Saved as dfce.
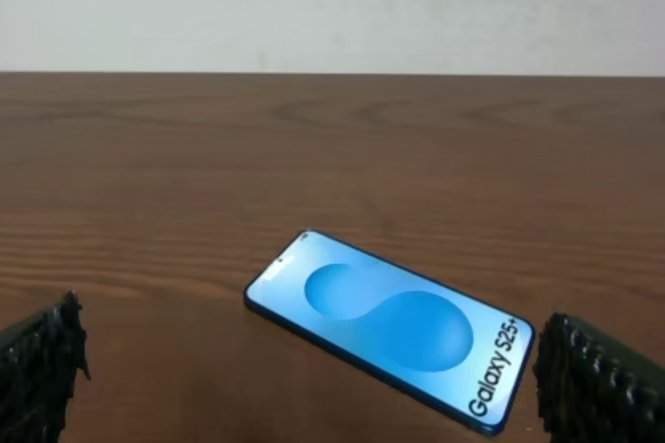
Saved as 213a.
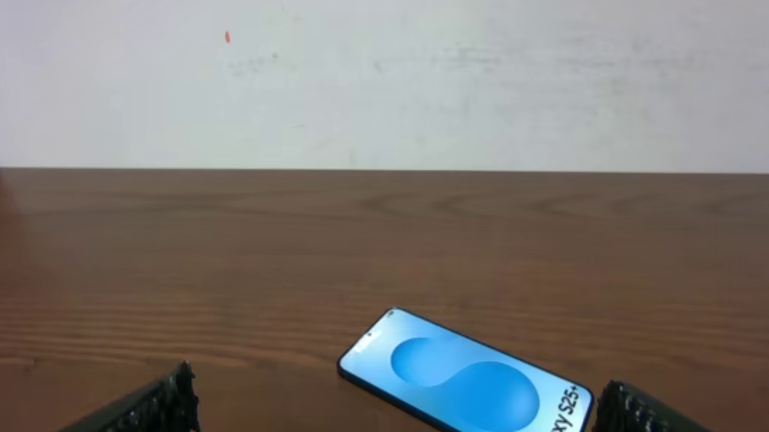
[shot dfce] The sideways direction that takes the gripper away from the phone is left.
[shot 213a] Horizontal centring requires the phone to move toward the left.
